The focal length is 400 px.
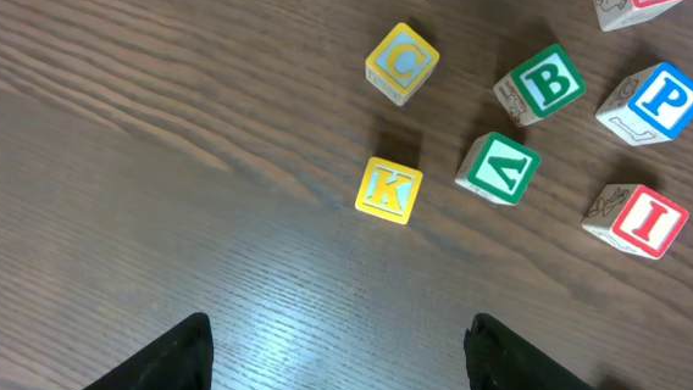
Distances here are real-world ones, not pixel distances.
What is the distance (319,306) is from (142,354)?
7.22 inches

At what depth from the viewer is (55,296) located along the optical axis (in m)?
0.26

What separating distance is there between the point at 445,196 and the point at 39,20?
29.0 cm

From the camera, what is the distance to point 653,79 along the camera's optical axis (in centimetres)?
20.7

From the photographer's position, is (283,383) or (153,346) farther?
(283,383)

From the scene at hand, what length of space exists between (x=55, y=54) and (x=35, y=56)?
1.4cm

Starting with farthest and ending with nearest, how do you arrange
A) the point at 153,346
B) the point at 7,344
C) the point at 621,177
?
the point at 7,344 > the point at 621,177 > the point at 153,346

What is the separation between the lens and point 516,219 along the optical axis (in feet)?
0.79

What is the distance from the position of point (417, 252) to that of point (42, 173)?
0.25 m

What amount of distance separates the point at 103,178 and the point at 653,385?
0.37 meters

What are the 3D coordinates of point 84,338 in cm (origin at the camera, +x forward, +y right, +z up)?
(25.8, -17.6, -9.6)

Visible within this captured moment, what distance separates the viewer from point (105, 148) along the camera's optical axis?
10.04 inches

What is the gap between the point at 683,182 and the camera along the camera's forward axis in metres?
0.24

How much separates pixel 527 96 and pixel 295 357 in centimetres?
20.5

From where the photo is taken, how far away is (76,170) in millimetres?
256

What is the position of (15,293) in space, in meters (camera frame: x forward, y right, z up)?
(0.260, -0.225, -0.067)

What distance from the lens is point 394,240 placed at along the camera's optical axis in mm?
246

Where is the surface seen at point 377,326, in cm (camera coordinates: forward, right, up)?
(24.7, 1.9, -8.2)

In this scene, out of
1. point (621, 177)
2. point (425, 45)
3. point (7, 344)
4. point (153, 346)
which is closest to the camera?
point (153, 346)

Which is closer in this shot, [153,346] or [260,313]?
[153,346]

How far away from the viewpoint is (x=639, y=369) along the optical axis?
0.24 metres

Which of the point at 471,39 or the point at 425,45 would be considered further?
the point at 471,39

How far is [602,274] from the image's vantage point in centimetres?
23.9
